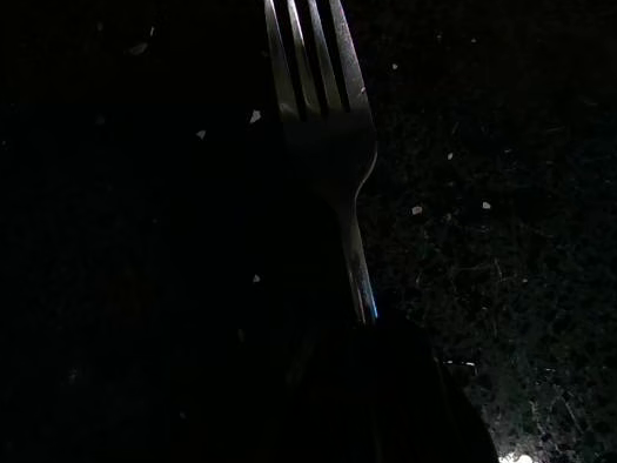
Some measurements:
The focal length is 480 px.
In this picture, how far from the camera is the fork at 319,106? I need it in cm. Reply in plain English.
12 cm, roughly.
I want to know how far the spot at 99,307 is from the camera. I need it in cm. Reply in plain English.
14 cm from the camera.
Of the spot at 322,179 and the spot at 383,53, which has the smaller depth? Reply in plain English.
The spot at 322,179 is nearer.
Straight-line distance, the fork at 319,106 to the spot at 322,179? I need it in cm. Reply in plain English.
Approximately 2 cm.
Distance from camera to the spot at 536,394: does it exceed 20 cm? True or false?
False.
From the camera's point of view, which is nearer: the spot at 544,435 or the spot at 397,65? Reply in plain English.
Looks like the spot at 544,435.
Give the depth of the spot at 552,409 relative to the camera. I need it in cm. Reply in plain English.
Estimated at 13 cm.
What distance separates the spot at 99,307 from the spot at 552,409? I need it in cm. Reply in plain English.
Best guess: 13 cm.
